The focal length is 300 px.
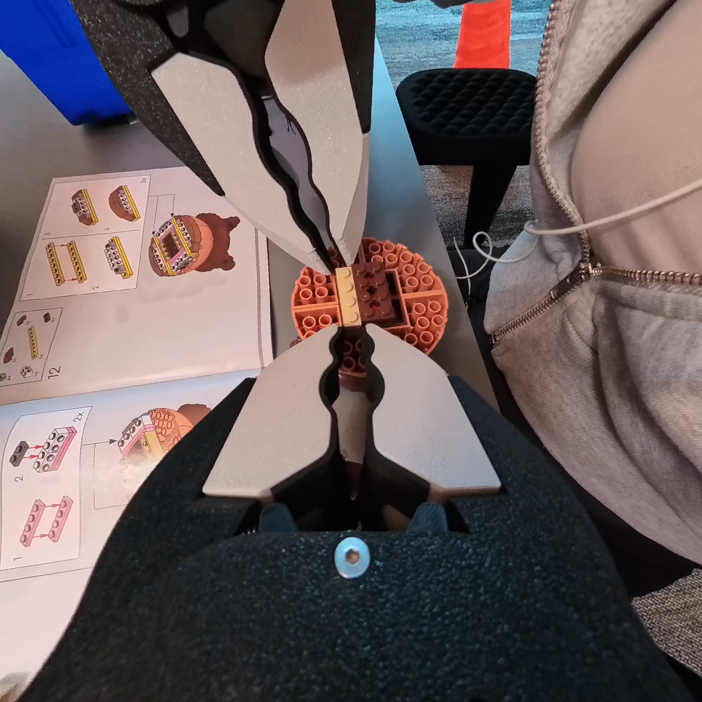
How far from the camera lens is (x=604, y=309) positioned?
143 mm

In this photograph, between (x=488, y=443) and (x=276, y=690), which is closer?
(x=276, y=690)

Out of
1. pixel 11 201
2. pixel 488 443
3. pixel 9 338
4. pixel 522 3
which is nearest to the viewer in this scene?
pixel 488 443

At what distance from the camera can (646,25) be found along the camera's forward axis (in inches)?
4.61

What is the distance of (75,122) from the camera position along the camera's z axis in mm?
268

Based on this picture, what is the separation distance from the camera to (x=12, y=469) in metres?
0.166

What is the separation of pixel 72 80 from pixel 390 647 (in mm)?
400

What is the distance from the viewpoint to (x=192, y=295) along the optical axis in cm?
21.8

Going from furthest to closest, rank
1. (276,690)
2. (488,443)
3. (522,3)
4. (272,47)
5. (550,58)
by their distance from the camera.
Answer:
(522,3) > (550,58) > (272,47) > (488,443) > (276,690)

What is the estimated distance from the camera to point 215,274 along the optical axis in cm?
22.4

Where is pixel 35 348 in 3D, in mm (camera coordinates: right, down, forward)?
(-208, -2, 201)

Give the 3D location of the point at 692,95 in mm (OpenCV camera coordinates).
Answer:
(119, -88, 103)

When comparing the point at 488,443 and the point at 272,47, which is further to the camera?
the point at 272,47

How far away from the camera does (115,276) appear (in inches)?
8.78

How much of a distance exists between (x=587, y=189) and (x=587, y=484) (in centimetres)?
17.3

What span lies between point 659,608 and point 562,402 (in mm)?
972

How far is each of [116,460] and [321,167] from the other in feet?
0.610

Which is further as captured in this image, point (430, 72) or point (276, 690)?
point (430, 72)

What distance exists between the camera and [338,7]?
0.093m

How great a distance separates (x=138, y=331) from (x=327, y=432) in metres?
0.193

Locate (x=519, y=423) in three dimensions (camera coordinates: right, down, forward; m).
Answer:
(0.127, 0.054, 0.225)

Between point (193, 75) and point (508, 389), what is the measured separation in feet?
0.808

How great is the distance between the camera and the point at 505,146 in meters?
0.316
